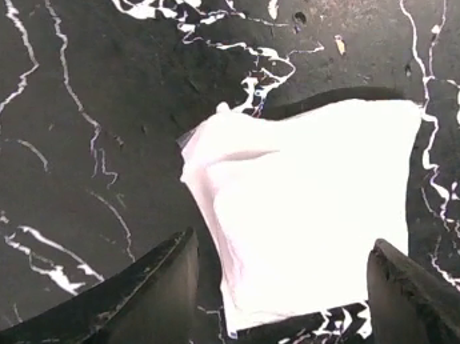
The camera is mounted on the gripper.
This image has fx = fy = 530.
how far forward must the claw go to be level with the white pouch
Use centimeters. No need to be exact.
5
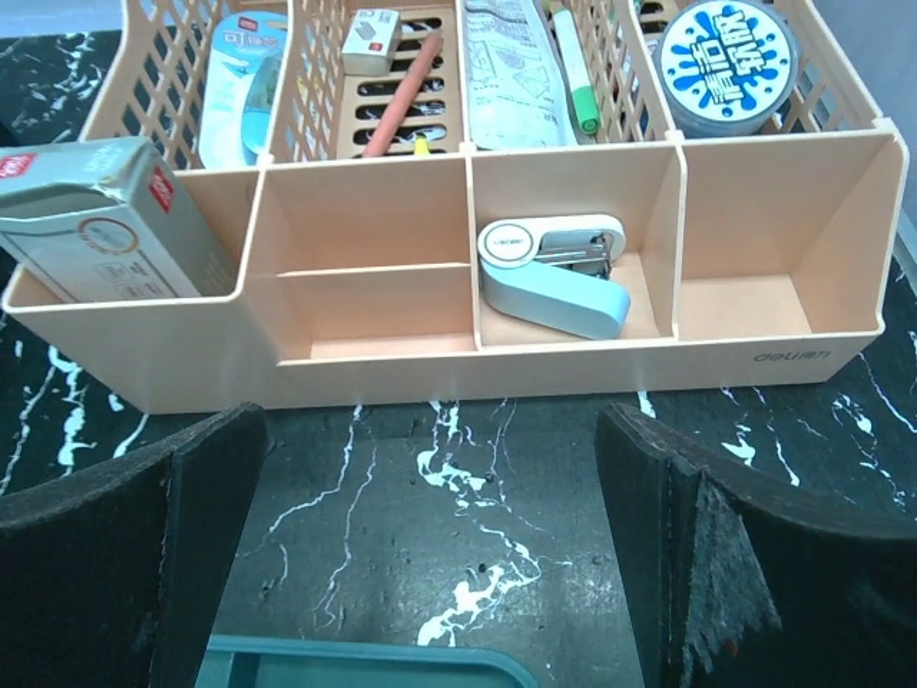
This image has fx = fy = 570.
how far forward must the claw go to be level with the stapler at x=552, y=274
Use centimeters. No need to be exact.
9
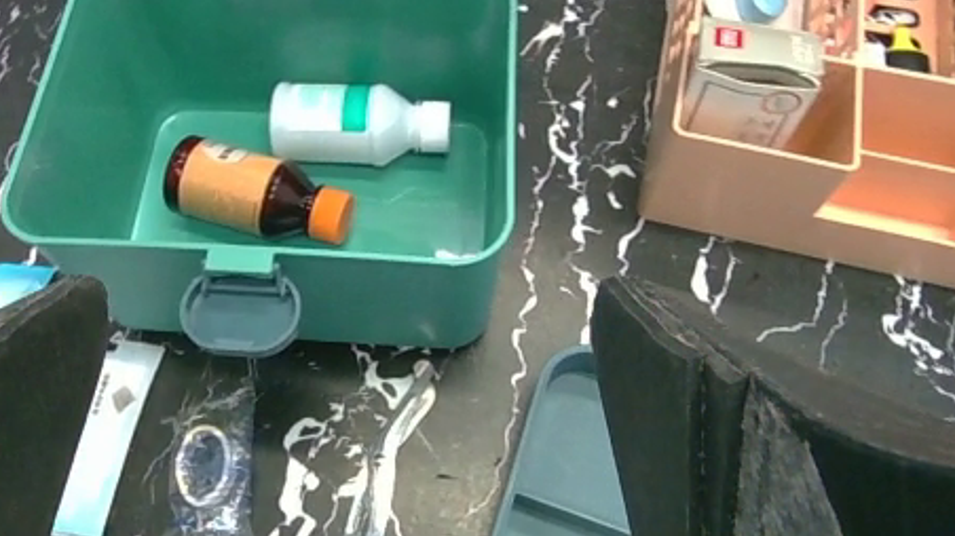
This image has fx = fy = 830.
how far forward must the claw go to be level with the orange cap at x=330, y=216
Use centimeters. No need to be exact.
19
